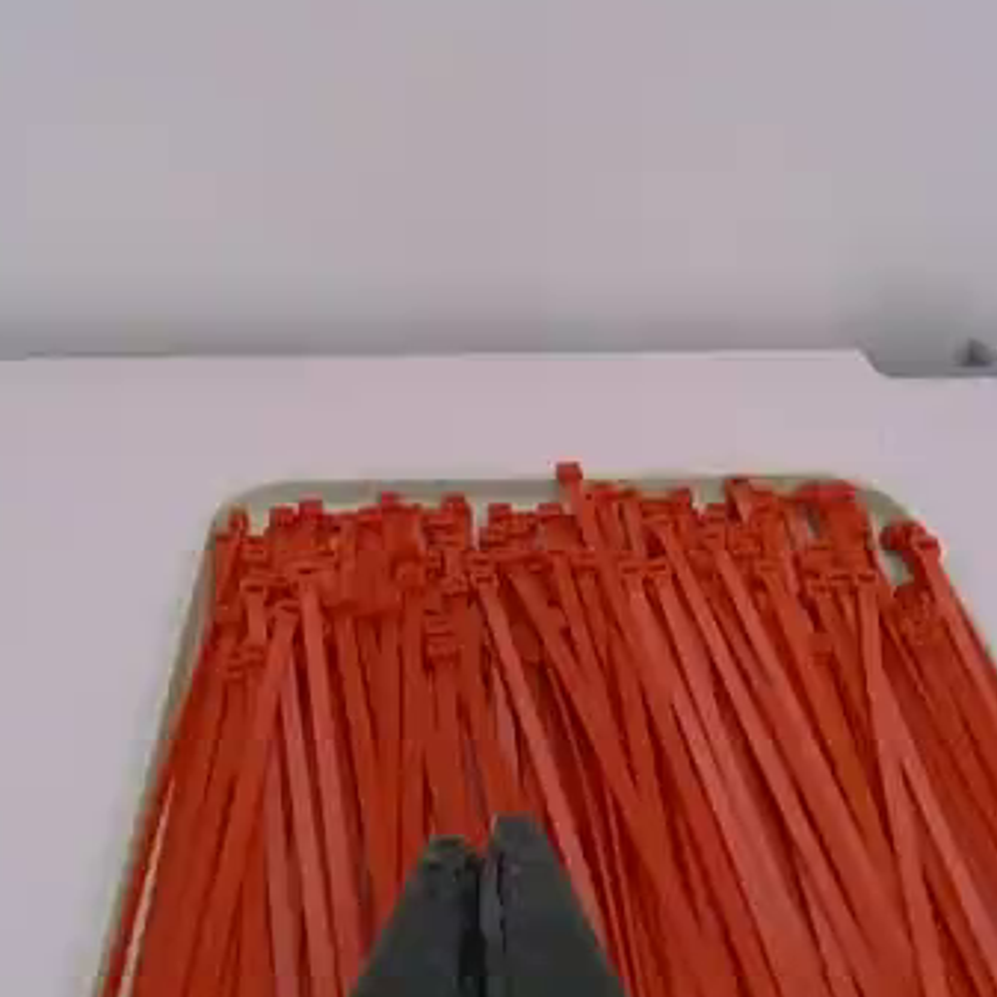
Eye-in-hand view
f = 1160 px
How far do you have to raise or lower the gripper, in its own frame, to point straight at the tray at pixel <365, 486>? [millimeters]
down: 132
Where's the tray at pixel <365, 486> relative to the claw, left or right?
left
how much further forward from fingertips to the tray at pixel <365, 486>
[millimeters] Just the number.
331
